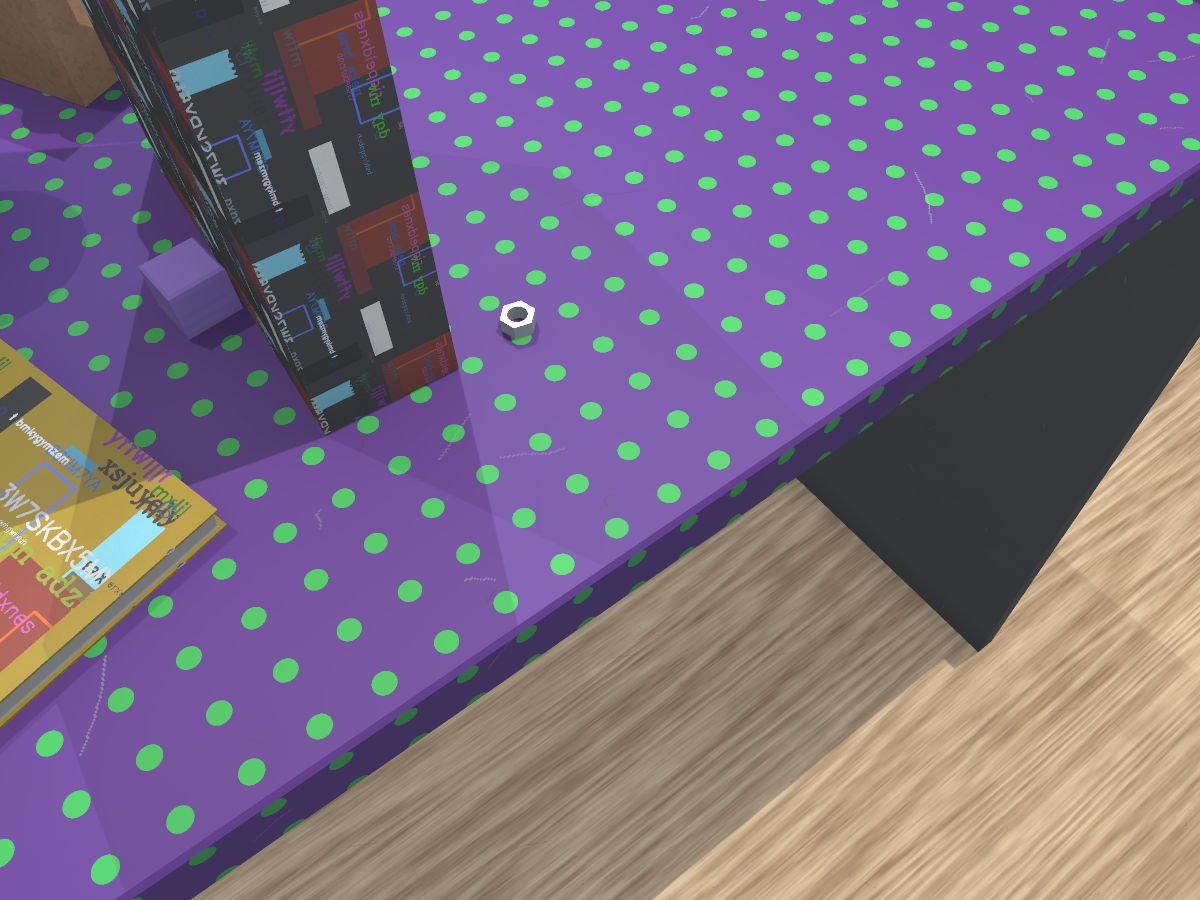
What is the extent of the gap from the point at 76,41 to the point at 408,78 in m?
0.15

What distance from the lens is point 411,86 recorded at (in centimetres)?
50.2

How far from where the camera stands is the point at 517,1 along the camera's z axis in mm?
541

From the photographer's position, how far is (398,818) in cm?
95.5

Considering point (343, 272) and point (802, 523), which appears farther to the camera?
point (802, 523)

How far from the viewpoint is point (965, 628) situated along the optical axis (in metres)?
1.03

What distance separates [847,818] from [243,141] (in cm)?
85.2

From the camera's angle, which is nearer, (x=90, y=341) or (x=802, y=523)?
(x=90, y=341)

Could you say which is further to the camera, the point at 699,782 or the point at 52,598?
the point at 699,782

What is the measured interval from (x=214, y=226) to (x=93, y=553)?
0.394ft

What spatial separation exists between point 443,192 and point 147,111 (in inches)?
5.00

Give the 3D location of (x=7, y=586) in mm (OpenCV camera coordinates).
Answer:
(-196, 45, 338)

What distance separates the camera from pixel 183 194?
0.42m

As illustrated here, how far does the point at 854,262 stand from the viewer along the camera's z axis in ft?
1.40

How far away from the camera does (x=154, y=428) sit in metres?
0.39

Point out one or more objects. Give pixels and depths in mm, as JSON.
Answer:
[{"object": "block", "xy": [191, 287], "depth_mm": 395}]

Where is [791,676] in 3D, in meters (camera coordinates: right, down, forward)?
(0.191, 0.226, 1.023)

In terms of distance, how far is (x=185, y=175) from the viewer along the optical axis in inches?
14.35
